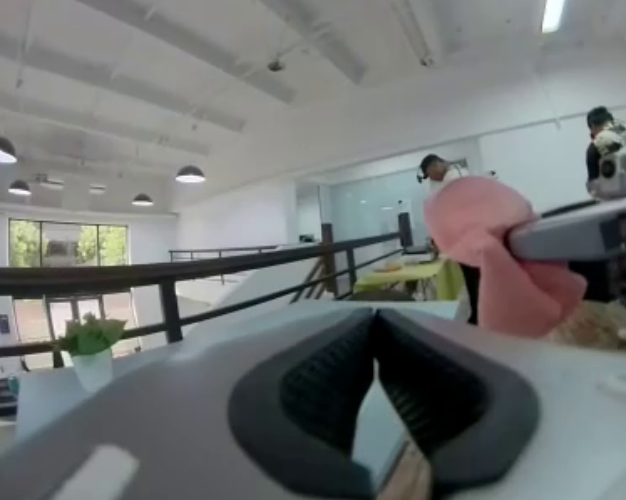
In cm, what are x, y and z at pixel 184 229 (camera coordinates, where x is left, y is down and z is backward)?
(306.3, -37.5, -601.7)

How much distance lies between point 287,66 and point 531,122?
3877 mm

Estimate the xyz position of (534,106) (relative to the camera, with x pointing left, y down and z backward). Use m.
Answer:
(-3.003, -1.848, -2.219)

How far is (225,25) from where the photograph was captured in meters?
2.572

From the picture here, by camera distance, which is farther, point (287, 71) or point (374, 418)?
point (287, 71)

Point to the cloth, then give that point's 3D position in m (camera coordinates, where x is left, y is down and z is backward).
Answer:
[497, 258], at (-0.120, 0.011, -0.142)

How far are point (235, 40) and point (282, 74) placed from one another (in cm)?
100.5

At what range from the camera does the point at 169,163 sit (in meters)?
5.693

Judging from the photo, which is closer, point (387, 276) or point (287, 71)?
point (387, 276)

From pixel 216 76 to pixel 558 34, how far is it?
550.7 cm

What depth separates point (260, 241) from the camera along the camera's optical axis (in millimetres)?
5311

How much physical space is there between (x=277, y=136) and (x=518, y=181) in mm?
4441

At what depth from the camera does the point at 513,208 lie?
0.462 feet

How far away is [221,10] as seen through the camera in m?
2.295

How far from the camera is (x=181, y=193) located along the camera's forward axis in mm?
6371

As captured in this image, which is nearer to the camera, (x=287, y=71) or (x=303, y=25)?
(x=303, y=25)

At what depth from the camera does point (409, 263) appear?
7.598 ft

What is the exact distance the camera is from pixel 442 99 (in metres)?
2.953
